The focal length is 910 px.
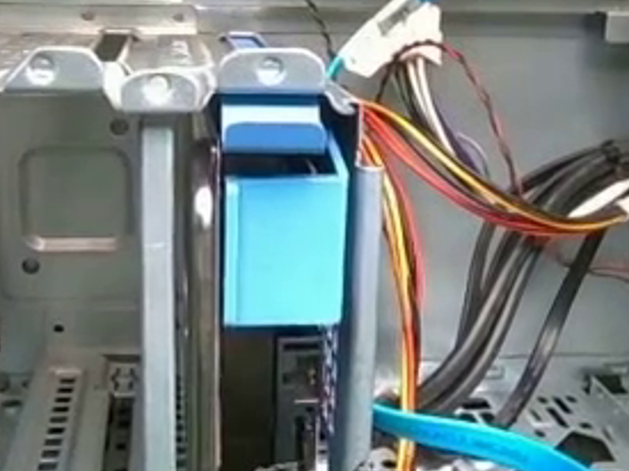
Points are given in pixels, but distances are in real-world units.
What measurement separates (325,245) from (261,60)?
34 mm

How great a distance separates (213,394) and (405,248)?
11.0 cm

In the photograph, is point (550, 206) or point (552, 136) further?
point (552, 136)

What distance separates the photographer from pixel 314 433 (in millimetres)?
172

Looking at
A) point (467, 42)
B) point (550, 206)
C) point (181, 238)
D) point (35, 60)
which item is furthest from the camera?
point (467, 42)

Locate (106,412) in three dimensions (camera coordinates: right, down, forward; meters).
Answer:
(-0.064, 0.054, 0.279)

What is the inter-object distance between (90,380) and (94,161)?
7.3 cm

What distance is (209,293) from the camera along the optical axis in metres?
0.161

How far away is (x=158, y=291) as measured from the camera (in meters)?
0.158

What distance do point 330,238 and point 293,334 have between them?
0.020 meters

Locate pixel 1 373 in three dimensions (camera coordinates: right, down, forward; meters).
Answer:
(-0.109, 0.048, 0.310)

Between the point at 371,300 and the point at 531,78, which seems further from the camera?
the point at 531,78

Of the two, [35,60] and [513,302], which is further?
[513,302]

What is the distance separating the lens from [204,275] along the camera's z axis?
0.161 metres

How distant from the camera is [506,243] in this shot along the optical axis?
270 mm

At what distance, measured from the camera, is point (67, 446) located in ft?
0.851

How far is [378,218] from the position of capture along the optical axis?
166 millimetres

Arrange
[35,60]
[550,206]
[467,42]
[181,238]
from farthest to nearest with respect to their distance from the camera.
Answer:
[467,42] > [550,206] > [181,238] > [35,60]

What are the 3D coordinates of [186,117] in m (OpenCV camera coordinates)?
(-0.022, -0.020, 0.151)

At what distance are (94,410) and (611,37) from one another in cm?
20.8

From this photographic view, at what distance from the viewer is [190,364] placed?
166mm

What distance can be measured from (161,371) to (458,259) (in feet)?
0.599

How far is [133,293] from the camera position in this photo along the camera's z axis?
1.038 feet
